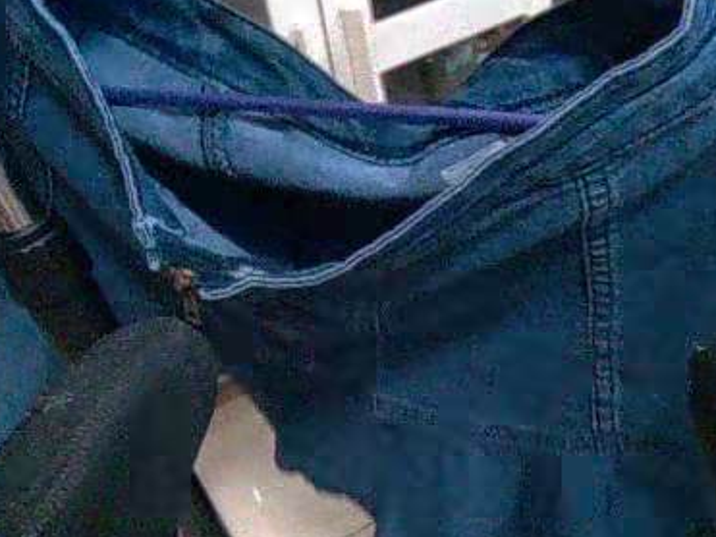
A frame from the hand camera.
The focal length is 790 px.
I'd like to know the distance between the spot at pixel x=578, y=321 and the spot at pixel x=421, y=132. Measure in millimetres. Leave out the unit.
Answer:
98
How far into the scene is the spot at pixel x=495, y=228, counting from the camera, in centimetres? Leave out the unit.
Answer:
26.8
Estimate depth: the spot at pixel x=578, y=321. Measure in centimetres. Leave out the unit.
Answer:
29.3
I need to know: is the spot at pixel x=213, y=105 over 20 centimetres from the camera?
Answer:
Yes.
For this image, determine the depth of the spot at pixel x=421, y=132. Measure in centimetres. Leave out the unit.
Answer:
32.0
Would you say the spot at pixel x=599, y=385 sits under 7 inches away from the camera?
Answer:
No.
